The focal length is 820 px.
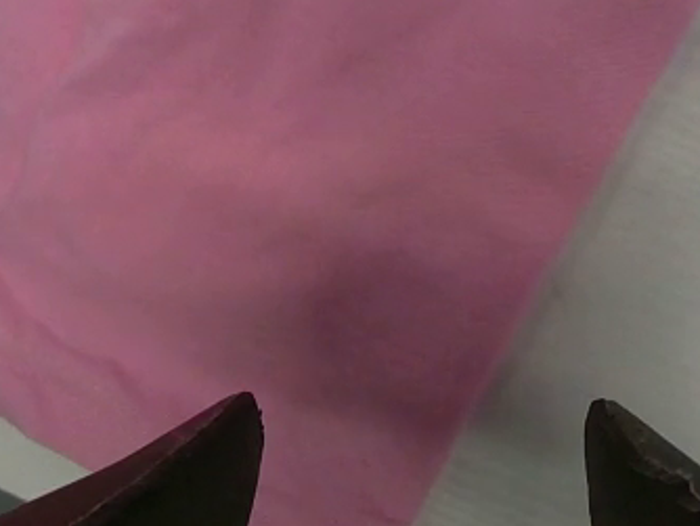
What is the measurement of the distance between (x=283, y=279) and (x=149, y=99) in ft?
0.151

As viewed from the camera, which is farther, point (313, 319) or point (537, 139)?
point (313, 319)

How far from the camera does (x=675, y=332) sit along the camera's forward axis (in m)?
0.157

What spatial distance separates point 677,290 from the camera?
0.155 m

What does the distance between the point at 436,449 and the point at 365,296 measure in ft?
0.129

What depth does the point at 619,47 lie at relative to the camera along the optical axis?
0.476 ft

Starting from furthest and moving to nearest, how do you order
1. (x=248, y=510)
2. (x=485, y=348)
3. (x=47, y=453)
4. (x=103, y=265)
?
(x=47, y=453)
(x=103, y=265)
(x=485, y=348)
(x=248, y=510)

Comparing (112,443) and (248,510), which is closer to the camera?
(248,510)

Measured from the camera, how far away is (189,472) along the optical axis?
0.115 meters

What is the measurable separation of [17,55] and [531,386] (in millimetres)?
129

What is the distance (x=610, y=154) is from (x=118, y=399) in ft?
0.422

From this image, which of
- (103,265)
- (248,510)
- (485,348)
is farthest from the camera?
(103,265)

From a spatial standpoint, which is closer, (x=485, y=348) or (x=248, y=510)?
(x=248, y=510)

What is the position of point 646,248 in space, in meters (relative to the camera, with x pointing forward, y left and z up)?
(0.154, -0.057, 0.003)

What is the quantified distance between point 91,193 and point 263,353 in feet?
0.167

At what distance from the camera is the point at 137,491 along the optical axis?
10.0 cm

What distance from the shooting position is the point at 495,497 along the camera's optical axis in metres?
0.183

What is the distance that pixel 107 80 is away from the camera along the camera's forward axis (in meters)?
0.181

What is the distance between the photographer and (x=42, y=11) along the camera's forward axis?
0.593 ft

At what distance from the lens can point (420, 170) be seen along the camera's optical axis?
164 millimetres

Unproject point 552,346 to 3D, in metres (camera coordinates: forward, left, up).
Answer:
(0.167, -0.042, -0.017)

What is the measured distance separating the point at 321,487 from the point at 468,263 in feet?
0.225

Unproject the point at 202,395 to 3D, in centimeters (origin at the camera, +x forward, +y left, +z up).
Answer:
(19.6, 3.4, -3.1)
